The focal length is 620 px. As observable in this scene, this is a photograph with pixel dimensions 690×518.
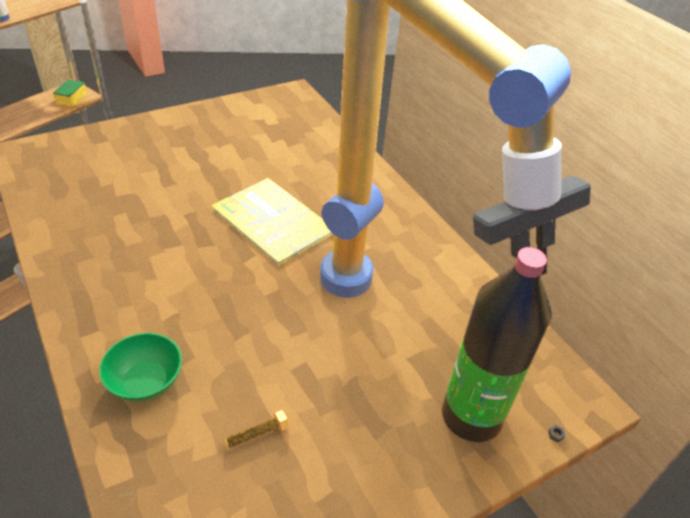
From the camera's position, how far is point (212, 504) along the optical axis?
77.1cm

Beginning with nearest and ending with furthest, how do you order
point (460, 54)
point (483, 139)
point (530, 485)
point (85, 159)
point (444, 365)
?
point (460, 54) < point (530, 485) < point (444, 365) < point (85, 159) < point (483, 139)

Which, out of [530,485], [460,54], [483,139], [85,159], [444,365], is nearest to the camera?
[460,54]

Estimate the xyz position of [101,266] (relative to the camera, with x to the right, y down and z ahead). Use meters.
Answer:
(-0.409, 0.012, 1.050)

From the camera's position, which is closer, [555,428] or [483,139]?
[555,428]

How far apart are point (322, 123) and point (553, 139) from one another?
30.41 inches

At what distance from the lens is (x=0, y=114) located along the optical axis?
1.886 meters

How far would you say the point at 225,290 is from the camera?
1.028m

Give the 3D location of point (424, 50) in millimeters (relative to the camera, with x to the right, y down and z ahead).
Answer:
(197, -518, 1550)

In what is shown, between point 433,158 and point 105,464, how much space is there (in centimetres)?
114.4

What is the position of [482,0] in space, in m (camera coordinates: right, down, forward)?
(0.291, -0.546, 1.321)

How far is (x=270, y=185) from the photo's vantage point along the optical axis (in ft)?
4.008

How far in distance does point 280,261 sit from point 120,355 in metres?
0.310

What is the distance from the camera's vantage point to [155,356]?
0.913 m

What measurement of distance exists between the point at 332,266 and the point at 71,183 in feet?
1.821

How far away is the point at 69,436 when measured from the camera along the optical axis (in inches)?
32.44

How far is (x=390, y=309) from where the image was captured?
1023 millimetres

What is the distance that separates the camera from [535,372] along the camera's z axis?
950 millimetres

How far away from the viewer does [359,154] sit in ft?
2.813

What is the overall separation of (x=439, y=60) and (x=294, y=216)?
622 millimetres

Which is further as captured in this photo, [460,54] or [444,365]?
[444,365]

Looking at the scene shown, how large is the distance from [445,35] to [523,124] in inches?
5.13

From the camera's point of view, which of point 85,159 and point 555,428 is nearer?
point 555,428
